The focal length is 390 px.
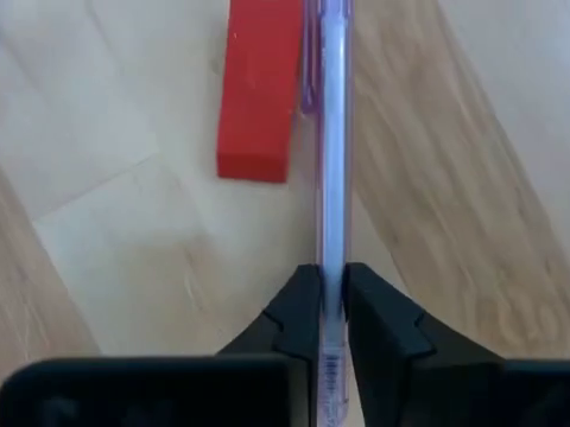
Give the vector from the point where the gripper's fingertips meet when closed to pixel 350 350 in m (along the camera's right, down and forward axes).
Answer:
(0.003, 0.016, -0.009)

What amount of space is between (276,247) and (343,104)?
43mm

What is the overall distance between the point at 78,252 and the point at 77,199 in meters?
0.01

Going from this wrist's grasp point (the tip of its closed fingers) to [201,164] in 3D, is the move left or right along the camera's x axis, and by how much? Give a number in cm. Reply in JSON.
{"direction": "left", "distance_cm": 3.8}

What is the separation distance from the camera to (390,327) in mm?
69

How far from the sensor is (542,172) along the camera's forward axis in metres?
0.10

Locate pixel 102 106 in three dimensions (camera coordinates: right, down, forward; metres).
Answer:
(-0.050, -0.030, 0.108)

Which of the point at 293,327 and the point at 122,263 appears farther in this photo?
the point at 122,263

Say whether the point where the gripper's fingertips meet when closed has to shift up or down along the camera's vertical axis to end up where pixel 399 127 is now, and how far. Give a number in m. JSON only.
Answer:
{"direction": "up", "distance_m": 0.044}

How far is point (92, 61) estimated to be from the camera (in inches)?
4.25

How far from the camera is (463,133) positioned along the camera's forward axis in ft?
0.34

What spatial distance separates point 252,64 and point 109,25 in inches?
1.66

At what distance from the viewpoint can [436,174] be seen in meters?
0.10

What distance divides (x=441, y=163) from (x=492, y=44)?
3.6 cm

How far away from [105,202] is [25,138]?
2.8cm

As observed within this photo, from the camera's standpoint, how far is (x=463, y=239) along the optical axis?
10.5 cm

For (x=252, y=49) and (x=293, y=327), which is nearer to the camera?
(x=293, y=327)

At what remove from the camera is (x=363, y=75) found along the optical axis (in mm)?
105

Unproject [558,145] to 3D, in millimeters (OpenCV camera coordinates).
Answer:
(77, -19, 104)

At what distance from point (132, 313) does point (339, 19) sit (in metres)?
0.10

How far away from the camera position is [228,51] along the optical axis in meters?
0.10

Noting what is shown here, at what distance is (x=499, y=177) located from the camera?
0.343 feet

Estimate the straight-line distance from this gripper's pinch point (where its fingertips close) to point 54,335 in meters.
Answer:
0.08

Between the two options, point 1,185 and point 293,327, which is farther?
point 1,185

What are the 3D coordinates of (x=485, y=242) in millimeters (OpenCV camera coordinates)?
(56, 8, 105)
